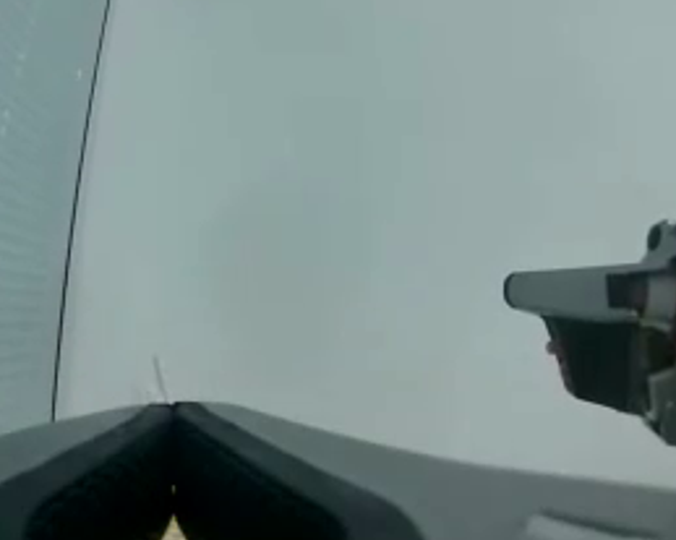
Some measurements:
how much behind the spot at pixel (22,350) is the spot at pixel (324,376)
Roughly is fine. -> 43 cm.
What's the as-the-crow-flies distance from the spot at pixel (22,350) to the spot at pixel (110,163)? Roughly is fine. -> 36 cm.
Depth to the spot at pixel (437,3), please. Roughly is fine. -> 96 cm.
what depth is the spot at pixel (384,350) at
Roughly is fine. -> 84 cm.
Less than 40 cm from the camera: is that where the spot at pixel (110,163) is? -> No.
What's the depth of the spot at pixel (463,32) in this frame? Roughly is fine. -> 96 cm.
